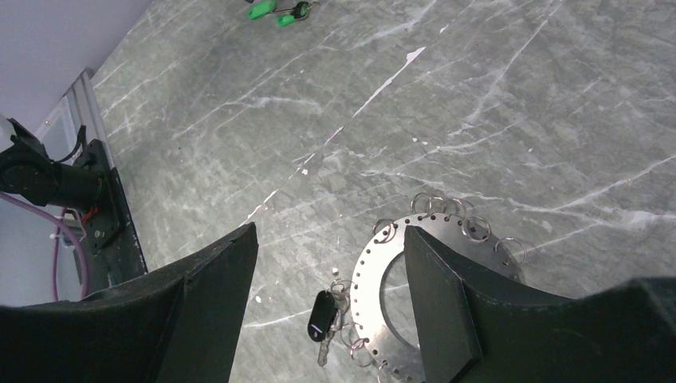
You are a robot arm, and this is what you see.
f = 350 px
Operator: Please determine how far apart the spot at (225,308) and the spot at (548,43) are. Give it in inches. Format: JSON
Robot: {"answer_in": 12.7}
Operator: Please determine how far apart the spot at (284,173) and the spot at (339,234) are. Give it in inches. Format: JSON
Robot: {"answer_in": 4.0}
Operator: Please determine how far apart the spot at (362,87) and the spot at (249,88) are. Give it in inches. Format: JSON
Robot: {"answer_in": 6.5}
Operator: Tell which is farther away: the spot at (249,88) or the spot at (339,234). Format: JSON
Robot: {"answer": "spot at (249,88)"}
